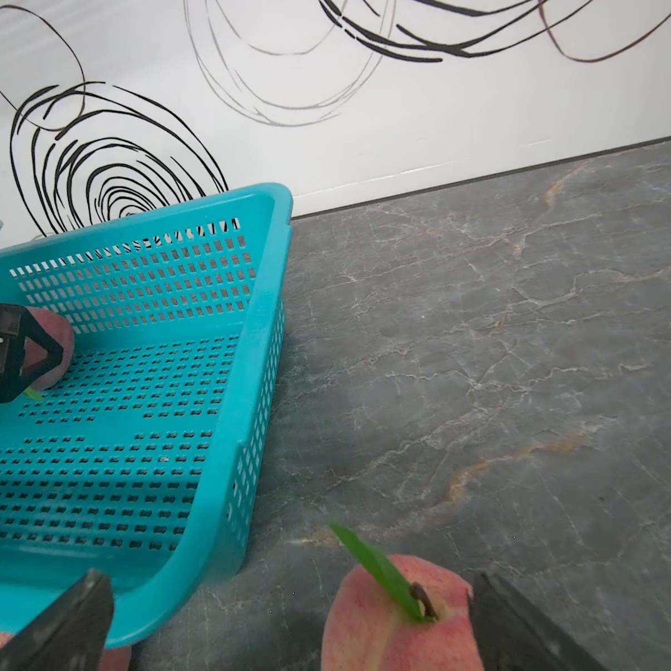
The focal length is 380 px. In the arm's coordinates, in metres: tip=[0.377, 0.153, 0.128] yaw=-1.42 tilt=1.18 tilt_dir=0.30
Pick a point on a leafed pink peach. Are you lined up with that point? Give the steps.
Leafed pink peach: at (388, 626)
Going straight down, the gripper lands at: (351, 589)
Offset right in the image ≈ 0.012 m
Offset up in the image ≈ -0.011 m
Image right, in the arm's axes = (cos(yaw), sin(yaw)) = (cos(-1.42), sin(-1.42)) = (0.150, -0.989)
Image up, in the arm's axes = (-sin(yaw), cos(yaw)) = (0.989, 0.150)
Move = offset right · image right + offset up · image up = 0.012 · (0.150, -0.989) + (-0.011) · (0.989, 0.150) = (-0.009, -0.014) m
New position = tip + move = (0.377, 0.153) + (-0.009, -0.014) = (0.368, 0.139) m
Distance to move = √((-0.009)² + (-0.014)²) = 0.017 m
Lined up (within 0.02 m)? 0.017 < 0.02, so yes
